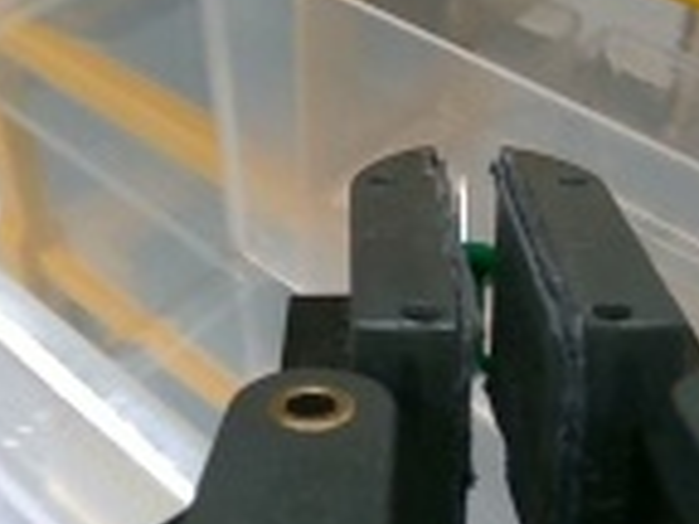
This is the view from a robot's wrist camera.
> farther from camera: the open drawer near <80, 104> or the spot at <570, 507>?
the open drawer near <80, 104>
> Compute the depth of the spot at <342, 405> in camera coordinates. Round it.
about 7 cm
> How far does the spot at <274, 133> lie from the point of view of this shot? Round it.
about 19 cm
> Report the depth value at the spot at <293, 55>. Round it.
about 17 cm
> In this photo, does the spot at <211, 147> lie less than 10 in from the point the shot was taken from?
yes
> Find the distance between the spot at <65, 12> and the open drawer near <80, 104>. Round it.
about 2 cm
